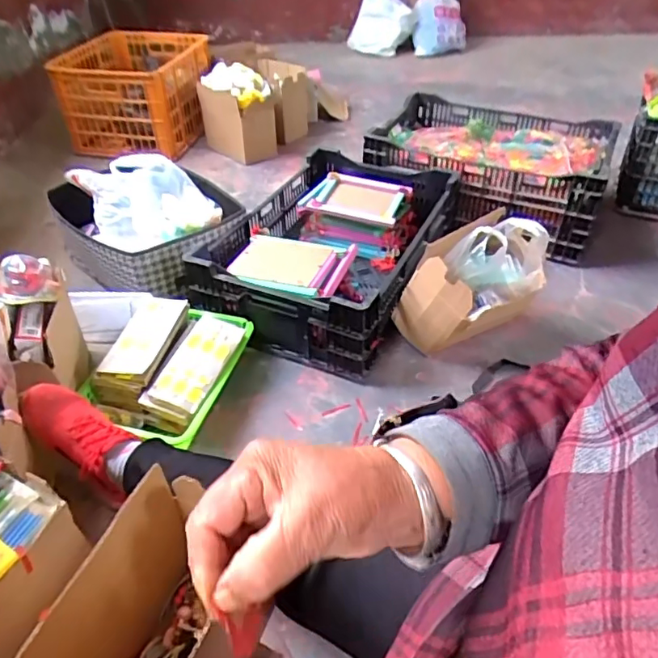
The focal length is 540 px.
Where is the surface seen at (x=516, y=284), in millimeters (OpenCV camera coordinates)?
(357, -85, 1035)

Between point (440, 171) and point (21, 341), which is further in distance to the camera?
point (440, 171)

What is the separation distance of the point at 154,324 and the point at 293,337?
27.3 cm

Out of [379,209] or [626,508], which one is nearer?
[626,508]

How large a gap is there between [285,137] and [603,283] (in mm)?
1333

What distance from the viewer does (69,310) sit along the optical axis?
1.075 metres

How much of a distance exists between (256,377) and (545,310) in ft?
2.214

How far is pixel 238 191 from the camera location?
1.761m

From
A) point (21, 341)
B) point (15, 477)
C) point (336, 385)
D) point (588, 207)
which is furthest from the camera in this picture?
point (588, 207)

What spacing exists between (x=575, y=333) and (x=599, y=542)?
111.1 cm

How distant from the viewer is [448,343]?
1.115 meters

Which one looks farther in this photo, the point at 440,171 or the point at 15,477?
the point at 440,171

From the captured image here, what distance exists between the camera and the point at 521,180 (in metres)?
1.325

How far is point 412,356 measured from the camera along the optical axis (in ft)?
3.665

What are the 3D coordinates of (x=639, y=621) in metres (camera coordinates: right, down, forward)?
(0.102, 0.096, 0.179)

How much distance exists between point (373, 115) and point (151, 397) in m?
1.723

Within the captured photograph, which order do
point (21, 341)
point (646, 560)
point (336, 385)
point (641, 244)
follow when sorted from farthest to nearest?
point (641, 244)
point (336, 385)
point (21, 341)
point (646, 560)

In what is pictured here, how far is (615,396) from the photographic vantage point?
0.818ft

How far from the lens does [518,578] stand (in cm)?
23.6

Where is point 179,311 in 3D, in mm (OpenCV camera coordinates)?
(-300, -35, 1097)

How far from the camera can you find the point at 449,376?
41.57 inches

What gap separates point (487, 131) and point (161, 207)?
0.944 m

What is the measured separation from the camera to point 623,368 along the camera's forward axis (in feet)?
0.805
